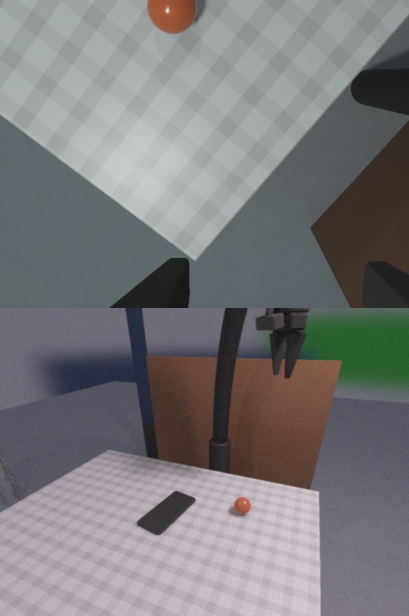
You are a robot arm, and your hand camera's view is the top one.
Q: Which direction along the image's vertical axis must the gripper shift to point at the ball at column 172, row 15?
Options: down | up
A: up
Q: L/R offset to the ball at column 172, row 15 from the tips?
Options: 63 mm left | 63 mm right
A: 63 mm left
